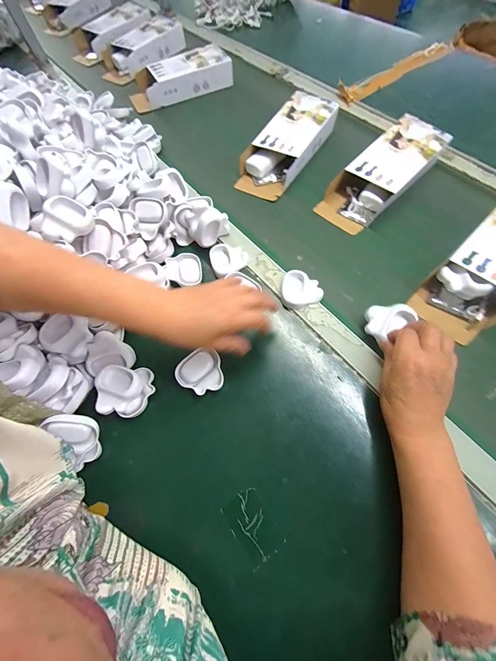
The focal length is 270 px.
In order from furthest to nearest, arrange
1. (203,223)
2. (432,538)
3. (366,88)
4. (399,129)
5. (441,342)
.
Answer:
(366,88), (399,129), (203,223), (441,342), (432,538)

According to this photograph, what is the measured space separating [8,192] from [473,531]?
606 mm

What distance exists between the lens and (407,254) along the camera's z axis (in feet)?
1.427

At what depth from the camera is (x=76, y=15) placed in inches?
34.45

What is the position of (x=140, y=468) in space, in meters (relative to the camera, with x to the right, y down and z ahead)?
(-0.136, 0.174, 0.342)

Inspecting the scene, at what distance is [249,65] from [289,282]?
71.0 centimetres

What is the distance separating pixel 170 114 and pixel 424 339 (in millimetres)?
750

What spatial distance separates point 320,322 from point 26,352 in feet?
1.263

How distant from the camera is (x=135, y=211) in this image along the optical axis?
43.2 cm

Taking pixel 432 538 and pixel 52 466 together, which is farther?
pixel 52 466

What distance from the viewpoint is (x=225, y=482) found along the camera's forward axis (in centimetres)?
32.6

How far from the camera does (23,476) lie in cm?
24.0

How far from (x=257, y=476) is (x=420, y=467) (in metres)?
0.174

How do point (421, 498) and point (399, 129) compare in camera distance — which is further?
point (399, 129)

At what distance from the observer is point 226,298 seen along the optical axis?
0.981 feet

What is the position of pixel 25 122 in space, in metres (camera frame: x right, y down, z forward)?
(-0.336, -0.315, 0.410)

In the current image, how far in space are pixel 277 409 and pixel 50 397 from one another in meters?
0.276

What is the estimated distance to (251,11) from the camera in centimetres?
80.5

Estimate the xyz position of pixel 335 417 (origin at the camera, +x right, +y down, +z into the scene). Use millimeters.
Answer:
(111, 111, 343)

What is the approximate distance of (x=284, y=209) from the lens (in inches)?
19.58

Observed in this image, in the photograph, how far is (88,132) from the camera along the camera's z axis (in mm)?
472

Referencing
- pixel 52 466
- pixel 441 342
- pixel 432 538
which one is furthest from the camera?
pixel 441 342

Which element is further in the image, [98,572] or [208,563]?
[208,563]
